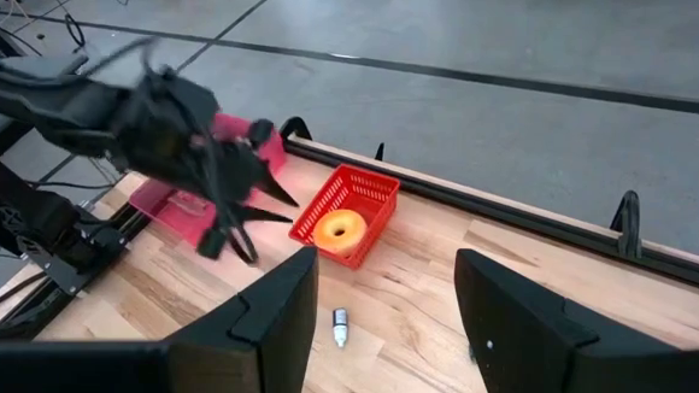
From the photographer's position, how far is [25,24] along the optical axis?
478.2 cm

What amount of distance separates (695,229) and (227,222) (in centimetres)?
157.9

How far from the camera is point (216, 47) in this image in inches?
130.67

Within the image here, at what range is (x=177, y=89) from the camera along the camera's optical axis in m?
0.384

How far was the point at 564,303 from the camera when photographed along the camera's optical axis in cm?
7.3

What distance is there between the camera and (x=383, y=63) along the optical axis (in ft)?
8.164

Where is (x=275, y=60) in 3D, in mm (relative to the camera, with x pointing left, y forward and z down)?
(547, 2892, -1002)

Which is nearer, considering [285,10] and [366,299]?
[366,299]

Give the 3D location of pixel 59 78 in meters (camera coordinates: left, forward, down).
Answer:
(0.304, 0.408, -0.123)

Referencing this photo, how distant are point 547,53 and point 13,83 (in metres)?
2.329

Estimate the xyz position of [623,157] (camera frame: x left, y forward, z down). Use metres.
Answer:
(-1.112, 1.568, -0.159)

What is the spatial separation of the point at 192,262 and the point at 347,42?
7.993 ft

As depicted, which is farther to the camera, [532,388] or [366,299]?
[366,299]

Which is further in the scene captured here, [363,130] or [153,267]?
[363,130]

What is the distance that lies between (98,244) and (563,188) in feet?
5.100

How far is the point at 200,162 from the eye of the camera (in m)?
0.419

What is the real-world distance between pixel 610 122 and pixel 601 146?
16.3 centimetres

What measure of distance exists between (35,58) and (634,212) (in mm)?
732

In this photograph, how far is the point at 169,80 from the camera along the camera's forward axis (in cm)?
38.6

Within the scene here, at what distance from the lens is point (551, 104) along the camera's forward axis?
1862 millimetres

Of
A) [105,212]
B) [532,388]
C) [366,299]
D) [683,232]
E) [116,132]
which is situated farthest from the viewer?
[683,232]

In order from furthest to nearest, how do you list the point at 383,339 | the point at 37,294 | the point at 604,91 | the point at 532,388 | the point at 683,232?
1. the point at 604,91
2. the point at 683,232
3. the point at 37,294
4. the point at 383,339
5. the point at 532,388

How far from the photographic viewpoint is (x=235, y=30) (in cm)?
343.4
